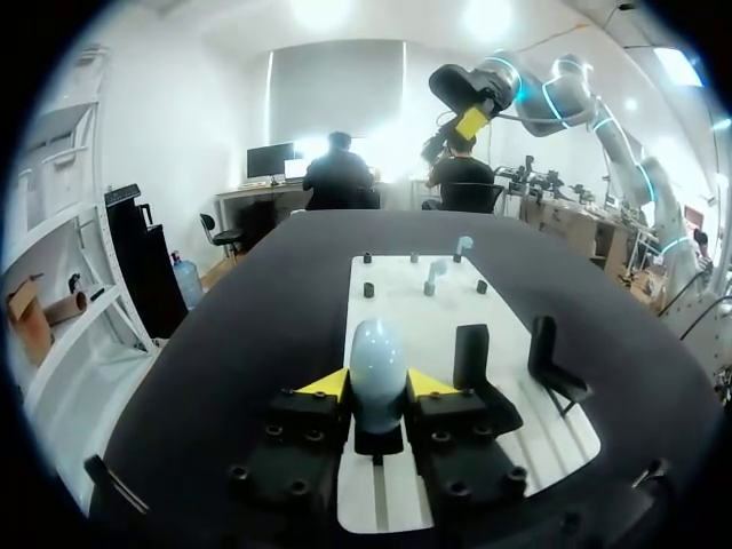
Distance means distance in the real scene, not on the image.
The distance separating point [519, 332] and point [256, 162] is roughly 270.8 cm.
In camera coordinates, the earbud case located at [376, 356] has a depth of 8.3 cm.
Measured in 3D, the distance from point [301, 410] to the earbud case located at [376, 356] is 3.3 cm.
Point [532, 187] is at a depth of 166.2 cm.
